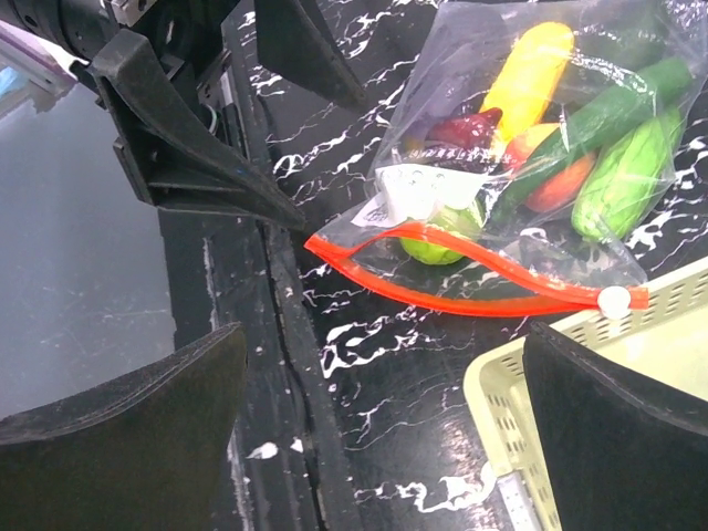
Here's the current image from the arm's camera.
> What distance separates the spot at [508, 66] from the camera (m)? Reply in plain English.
Close to 0.363 metres.
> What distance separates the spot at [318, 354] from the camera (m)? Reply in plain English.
Close to 0.425 metres.
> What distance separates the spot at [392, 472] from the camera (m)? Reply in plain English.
Close to 0.361 metres.
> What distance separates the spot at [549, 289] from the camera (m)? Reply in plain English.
Close to 0.263 metres.
